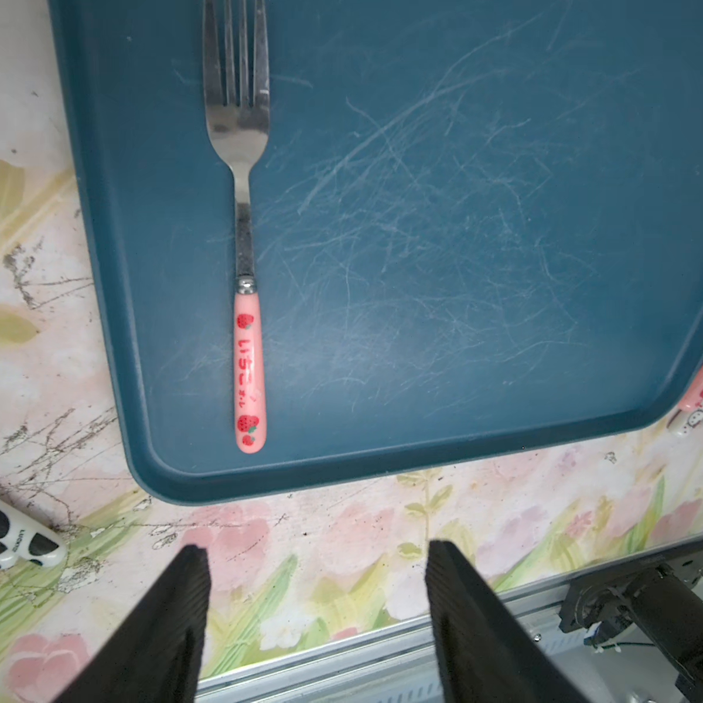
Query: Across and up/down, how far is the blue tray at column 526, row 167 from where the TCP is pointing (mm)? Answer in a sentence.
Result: The gripper is lined up with the blue tray once it moves 100 mm to the right and 73 mm up.
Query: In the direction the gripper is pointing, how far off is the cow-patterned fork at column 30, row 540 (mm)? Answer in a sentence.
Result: The approach-axis offset between the TCP and the cow-patterned fork at column 30, row 540 is 67 mm.
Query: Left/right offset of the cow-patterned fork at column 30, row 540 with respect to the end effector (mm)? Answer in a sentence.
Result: Lining my fingers up with the cow-patterned fork at column 30, row 540 takes a sideways move of 139 mm to the left.
